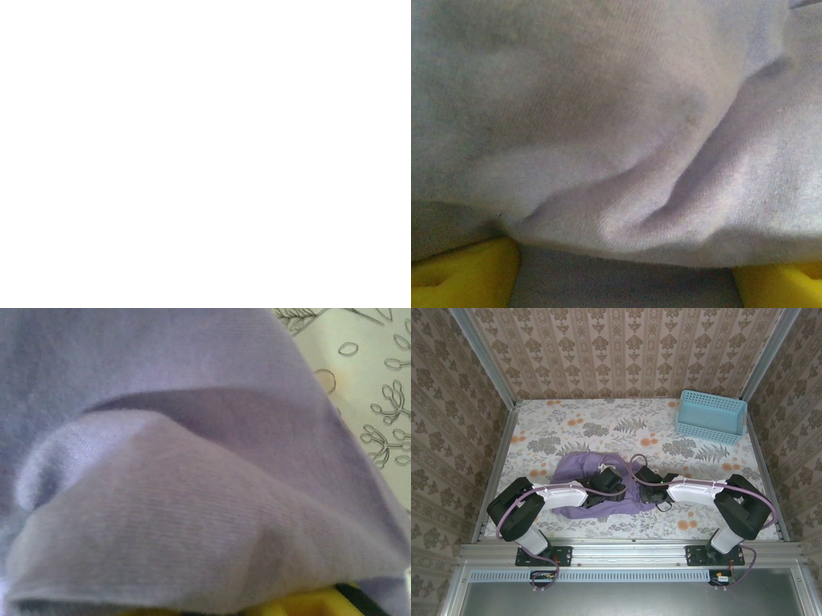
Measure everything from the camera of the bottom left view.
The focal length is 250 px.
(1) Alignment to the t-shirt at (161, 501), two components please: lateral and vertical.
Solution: 1.3 centimetres left, 3.7 centimetres up
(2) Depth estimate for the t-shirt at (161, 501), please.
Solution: 6.2 centimetres
